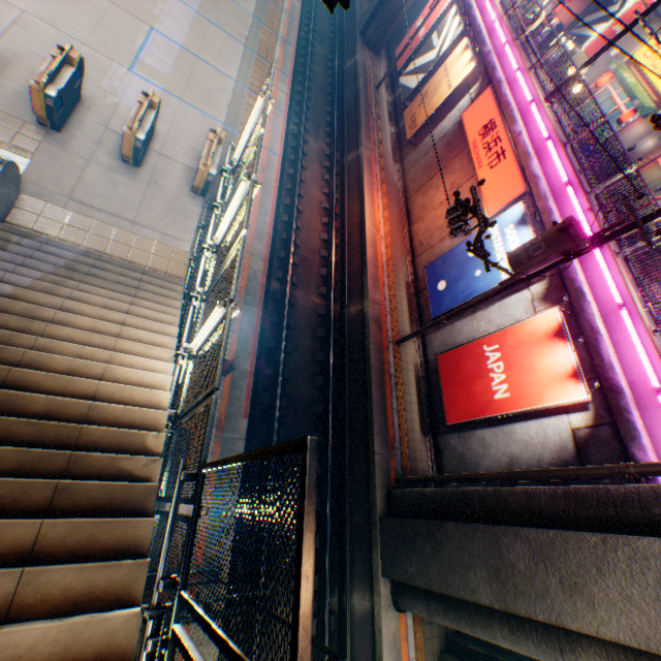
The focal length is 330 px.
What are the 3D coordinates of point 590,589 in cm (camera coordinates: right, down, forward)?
(448, 446, 570)

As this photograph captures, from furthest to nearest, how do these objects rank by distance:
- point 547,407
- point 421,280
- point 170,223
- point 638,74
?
point 638,74, point 421,280, point 170,223, point 547,407

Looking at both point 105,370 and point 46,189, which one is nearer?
point 105,370

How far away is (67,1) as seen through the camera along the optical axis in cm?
1096

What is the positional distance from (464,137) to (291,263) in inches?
408

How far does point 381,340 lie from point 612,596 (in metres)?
9.15

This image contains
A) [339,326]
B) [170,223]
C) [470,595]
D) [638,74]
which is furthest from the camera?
[638,74]

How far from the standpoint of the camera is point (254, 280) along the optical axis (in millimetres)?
10953

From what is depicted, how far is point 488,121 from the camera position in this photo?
14305 mm

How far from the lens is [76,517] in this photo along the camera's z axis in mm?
3404

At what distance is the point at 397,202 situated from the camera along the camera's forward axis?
18.0m

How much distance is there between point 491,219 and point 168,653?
14565 millimetres

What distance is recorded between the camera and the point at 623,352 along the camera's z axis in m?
8.62

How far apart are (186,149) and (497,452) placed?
14386 millimetres

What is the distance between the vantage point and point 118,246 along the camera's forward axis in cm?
888

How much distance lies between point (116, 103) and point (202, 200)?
3910mm

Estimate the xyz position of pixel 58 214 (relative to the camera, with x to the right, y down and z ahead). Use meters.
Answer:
(-6.88, -2.94, 8.35)

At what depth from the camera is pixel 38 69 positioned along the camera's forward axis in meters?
9.52

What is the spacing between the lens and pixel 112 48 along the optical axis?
36.9 feet

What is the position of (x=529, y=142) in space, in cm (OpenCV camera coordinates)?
(770, -730, 1280)

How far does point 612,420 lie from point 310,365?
8.87m

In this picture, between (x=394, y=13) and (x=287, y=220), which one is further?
(x=394, y=13)

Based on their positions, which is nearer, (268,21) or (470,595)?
(470,595)
